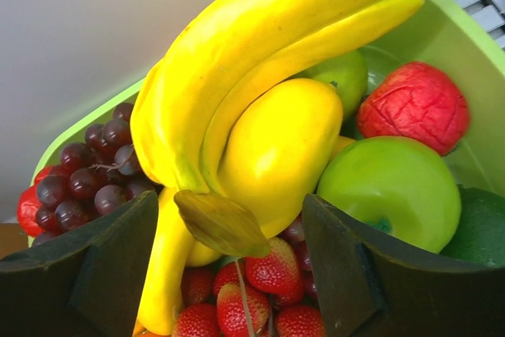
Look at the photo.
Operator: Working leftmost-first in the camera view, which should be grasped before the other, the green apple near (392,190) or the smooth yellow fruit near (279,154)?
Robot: the smooth yellow fruit
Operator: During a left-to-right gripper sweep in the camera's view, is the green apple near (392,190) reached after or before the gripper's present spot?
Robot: after
